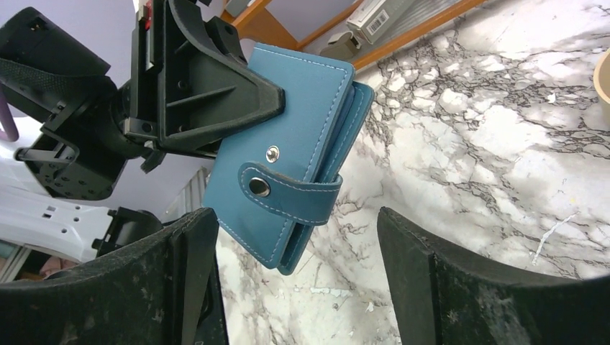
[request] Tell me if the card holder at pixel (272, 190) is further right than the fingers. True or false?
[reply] false
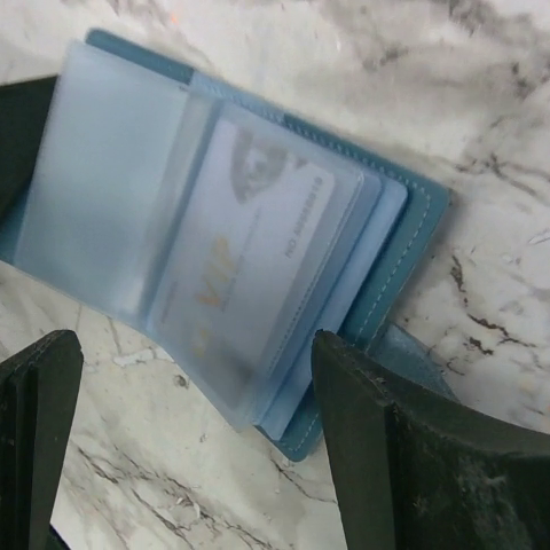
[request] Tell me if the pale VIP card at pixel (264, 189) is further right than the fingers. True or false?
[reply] true
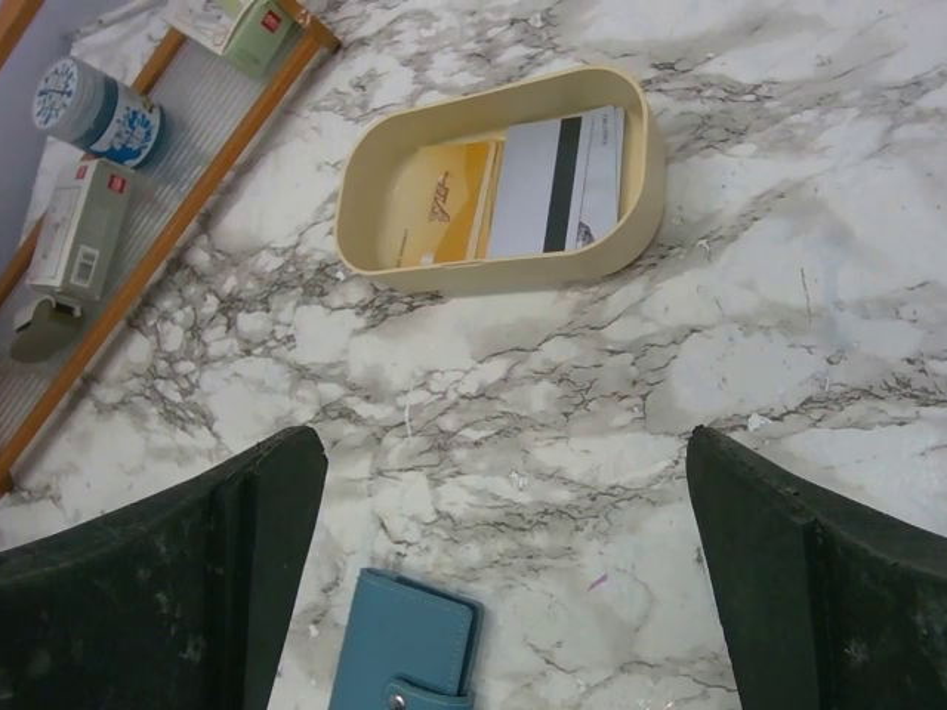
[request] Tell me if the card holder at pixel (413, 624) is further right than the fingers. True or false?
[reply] false
